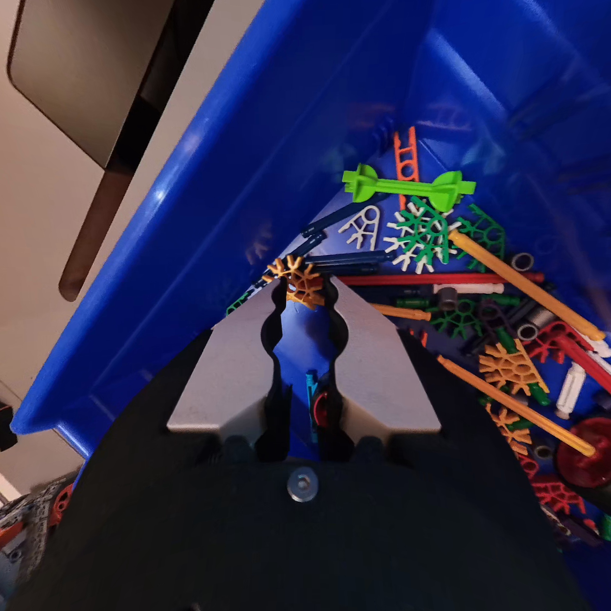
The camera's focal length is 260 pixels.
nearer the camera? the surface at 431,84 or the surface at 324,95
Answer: The surface at 324,95 is in front.
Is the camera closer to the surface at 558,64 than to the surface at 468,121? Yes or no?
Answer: Yes.
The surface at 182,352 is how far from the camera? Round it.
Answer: 8 centimeters, roughly.
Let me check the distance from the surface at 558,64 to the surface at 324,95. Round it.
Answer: The distance is about 5 centimeters.
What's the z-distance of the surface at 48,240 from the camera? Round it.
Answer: About 21 centimeters.
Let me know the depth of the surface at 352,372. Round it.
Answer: It's roughly 8 centimeters from the lens.
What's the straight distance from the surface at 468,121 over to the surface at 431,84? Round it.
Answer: I'd say 2 centimeters.
